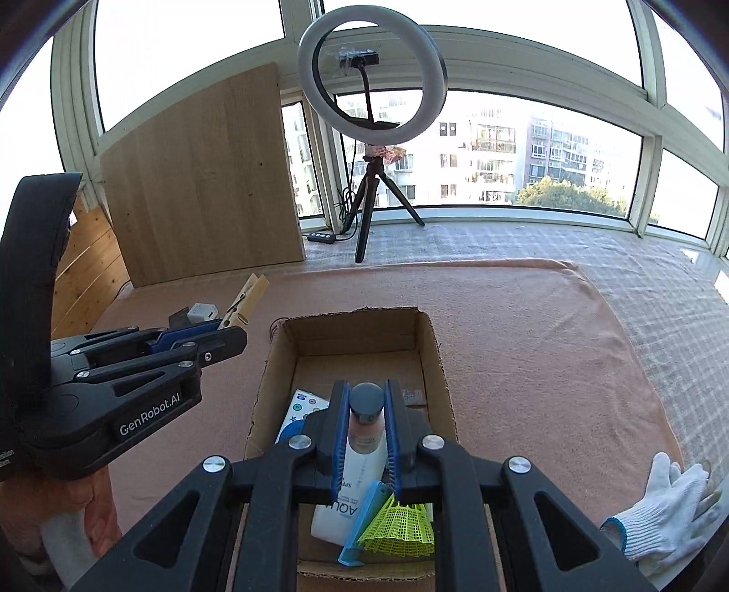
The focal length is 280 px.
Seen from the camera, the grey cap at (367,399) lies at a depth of 4.3 in.
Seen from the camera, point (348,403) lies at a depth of 4.2 in.
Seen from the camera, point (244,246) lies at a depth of 21.0 in.
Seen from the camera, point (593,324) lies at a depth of 12.7 in.
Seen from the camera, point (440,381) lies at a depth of 9.6 in.
